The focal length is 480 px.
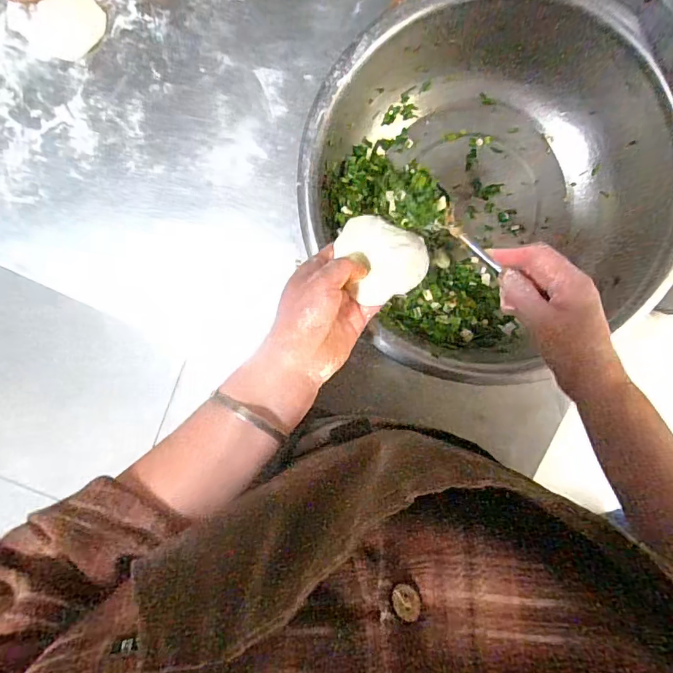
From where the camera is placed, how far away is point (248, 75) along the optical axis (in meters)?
0.505

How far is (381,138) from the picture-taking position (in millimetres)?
504

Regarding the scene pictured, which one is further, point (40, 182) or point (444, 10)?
point (40, 182)

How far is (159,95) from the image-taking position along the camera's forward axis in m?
0.511

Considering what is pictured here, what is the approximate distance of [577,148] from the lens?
1.617ft

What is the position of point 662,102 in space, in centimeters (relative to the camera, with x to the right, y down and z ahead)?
(28.1, -20.2, 41.4)

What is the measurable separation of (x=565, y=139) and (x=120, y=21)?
1.576 feet

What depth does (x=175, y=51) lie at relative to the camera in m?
0.506

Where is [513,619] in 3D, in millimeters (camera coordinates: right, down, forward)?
(60, 97, 164)

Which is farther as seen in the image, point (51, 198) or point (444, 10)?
point (51, 198)

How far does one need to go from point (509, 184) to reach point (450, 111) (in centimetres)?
10.1

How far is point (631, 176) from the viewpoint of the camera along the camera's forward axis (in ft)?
1.502

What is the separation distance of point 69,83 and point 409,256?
41.6 centimetres

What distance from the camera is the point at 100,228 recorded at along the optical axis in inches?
20.97

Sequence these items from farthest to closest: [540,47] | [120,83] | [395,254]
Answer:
[120,83]
[540,47]
[395,254]

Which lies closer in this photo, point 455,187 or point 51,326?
point 455,187

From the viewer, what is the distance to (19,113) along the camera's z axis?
0.516 m

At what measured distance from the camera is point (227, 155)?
1.693 ft

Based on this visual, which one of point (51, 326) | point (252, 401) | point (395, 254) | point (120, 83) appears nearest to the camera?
point (252, 401)

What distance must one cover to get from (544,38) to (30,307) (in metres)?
1.579

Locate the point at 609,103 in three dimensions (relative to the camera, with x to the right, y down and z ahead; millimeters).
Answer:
(257, -219, 452)

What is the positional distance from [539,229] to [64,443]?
1552mm

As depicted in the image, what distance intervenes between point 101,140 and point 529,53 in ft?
1.472
